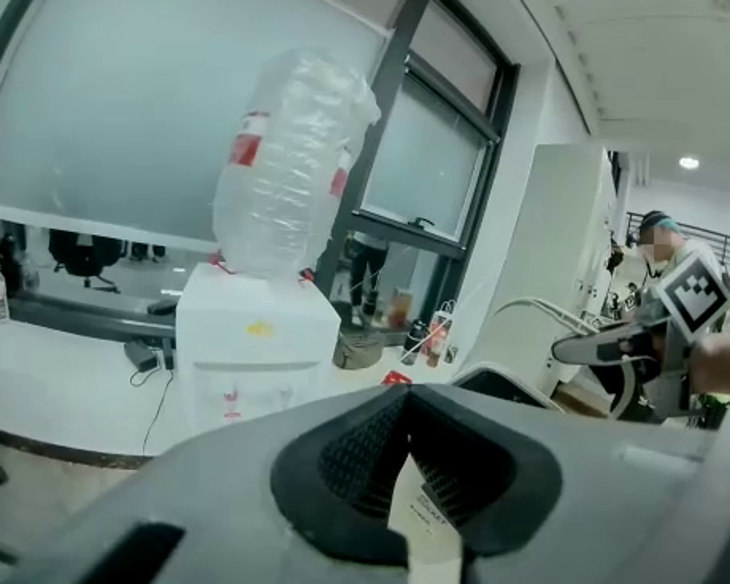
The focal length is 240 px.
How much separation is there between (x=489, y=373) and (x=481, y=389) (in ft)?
0.123

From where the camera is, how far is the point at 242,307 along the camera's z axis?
408mm

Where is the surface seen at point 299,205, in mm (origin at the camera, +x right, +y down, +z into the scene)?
(-123, -155, 421)

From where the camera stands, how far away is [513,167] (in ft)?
4.051

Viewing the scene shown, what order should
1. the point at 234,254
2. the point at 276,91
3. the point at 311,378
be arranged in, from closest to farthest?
the point at 276,91, the point at 234,254, the point at 311,378

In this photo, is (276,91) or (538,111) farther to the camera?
(538,111)

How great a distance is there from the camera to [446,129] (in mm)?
1165

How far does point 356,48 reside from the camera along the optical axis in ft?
2.596

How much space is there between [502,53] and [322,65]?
1.888m

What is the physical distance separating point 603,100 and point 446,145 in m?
1.991

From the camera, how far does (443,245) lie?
4.558ft

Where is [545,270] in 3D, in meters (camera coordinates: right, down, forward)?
(0.958, -0.101, 1.059)

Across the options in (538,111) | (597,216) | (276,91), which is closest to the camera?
(276,91)

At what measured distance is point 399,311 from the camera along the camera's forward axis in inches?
66.80

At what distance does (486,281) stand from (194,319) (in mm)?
1432

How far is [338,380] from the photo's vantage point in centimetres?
105.9

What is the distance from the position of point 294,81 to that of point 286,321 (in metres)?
0.422

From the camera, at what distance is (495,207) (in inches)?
52.89

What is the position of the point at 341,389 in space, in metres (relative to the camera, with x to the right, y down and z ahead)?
(-0.105, 0.418, 1.012)

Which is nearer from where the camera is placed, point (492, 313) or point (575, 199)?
point (575, 199)

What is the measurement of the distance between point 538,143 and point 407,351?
1554 millimetres

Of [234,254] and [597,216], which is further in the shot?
[597,216]

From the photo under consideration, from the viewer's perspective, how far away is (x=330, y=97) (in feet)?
1.134
